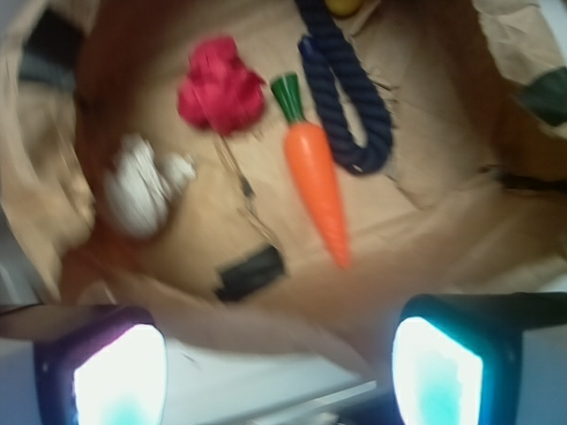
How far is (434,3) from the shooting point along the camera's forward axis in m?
0.19

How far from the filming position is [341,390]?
0.715ft

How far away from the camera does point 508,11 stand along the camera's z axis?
10.8 cm

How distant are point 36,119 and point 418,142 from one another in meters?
0.21

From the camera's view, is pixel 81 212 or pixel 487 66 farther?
pixel 487 66

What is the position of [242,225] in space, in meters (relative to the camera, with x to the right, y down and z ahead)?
(-0.028, 0.009, 0.213)

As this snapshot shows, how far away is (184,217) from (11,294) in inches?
7.89

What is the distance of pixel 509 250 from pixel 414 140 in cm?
9.6

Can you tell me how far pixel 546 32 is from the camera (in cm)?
10.6

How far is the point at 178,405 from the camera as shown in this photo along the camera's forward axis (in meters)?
0.23

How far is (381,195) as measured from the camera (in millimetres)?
210

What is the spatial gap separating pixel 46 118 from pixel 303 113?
144 mm

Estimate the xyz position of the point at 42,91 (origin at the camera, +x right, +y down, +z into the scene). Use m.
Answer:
(-0.104, -0.053, 0.121)

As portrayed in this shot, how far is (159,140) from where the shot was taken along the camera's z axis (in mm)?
211

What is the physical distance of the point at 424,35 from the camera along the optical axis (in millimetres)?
202

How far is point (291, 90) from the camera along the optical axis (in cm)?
19.3

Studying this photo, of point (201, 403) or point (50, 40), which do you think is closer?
point (50, 40)

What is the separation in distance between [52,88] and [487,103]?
0.24 meters

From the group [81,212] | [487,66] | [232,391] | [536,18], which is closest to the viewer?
[536,18]

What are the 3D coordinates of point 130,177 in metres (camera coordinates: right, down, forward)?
(-0.091, -0.021, 0.178)

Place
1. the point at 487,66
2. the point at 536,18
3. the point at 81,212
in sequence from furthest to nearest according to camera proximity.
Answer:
the point at 487,66
the point at 81,212
the point at 536,18

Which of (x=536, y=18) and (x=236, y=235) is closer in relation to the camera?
(x=536, y=18)

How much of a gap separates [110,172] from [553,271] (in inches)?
8.85
